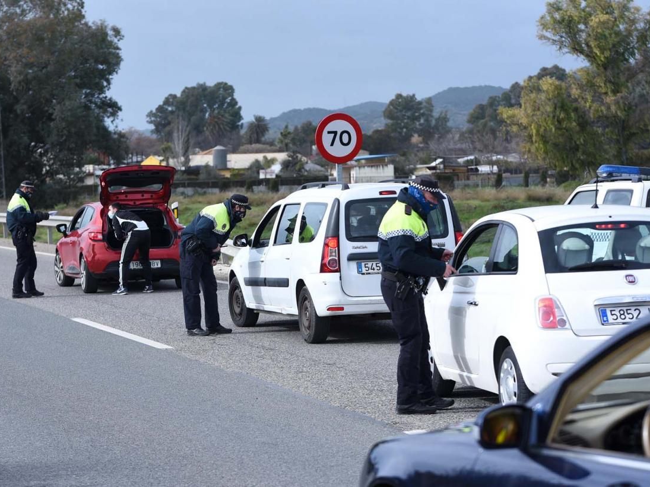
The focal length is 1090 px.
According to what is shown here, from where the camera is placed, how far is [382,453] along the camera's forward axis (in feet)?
12.7

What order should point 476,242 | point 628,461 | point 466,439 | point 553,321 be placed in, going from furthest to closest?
point 476,242, point 553,321, point 466,439, point 628,461

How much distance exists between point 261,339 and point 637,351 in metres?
9.45

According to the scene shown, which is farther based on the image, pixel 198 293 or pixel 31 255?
pixel 31 255

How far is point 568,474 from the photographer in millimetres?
2931

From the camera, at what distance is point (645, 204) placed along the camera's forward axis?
44.5 feet

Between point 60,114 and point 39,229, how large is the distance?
13191 mm

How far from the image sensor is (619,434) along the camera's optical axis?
3195 mm

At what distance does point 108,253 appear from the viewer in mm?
17393

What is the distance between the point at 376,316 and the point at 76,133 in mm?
49618

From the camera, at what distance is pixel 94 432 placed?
7518mm

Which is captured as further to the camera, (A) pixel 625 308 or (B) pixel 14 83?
(B) pixel 14 83

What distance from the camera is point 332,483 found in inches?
239

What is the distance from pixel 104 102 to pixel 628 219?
5630cm

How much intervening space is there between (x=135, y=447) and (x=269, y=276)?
18.4ft

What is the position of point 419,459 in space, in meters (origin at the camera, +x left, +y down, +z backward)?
(-0.31, 0.71, -3.58)

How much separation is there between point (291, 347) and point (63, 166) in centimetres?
5172

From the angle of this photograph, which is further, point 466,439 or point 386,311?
point 386,311

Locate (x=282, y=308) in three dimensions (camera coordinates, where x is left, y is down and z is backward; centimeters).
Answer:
(48, 74, -1231)

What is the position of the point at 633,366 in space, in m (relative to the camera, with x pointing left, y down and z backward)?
(-0.93, 0.37, -3.31)

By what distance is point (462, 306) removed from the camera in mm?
7974

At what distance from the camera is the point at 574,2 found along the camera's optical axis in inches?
1918

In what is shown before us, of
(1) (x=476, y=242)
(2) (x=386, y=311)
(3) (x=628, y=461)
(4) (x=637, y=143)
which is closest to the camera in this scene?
(3) (x=628, y=461)
